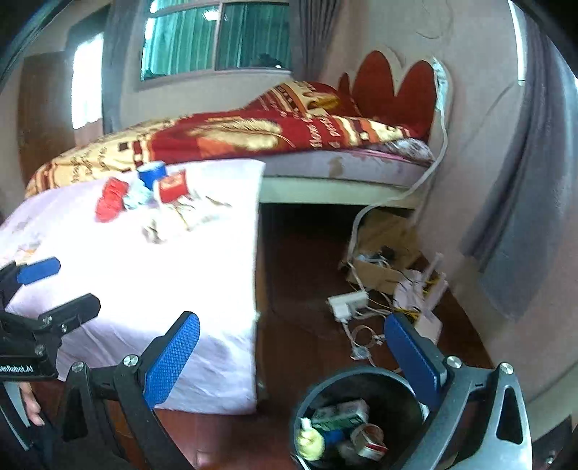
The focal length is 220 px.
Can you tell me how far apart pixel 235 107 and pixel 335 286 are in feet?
5.850

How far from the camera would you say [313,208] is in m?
1.226

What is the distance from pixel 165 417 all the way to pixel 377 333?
689mm

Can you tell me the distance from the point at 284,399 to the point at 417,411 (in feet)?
1.112

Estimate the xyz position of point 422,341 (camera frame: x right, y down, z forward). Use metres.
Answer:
(0.056, 0.040, 0.078)

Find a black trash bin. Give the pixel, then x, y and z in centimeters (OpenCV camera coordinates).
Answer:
(360, 376), at (12.5, 22.9, 34.0)

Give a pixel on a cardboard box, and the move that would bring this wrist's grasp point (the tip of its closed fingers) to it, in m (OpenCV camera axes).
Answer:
[383, 248], offset (0.415, -0.039, 0.818)

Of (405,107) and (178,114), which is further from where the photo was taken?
(178,114)

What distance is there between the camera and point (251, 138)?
59.9cm

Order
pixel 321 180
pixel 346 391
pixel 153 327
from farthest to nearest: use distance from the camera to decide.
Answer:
1. pixel 321 180
2. pixel 346 391
3. pixel 153 327

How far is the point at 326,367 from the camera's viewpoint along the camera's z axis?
1.850ft

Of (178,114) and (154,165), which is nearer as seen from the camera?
(154,165)

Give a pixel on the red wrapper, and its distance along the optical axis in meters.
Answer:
[110, 203], 0.300 meters

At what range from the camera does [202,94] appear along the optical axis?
152.8cm

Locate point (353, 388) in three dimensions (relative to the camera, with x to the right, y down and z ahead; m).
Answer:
(0.127, 0.285, 0.377)

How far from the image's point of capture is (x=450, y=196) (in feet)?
2.314

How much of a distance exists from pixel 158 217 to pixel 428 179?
37.55 inches

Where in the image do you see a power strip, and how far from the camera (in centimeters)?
(347,304), 69.5 centimeters

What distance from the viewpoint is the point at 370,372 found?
0.331m

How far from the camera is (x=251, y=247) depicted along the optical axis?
0.265 meters

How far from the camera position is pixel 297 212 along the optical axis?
47.95 inches
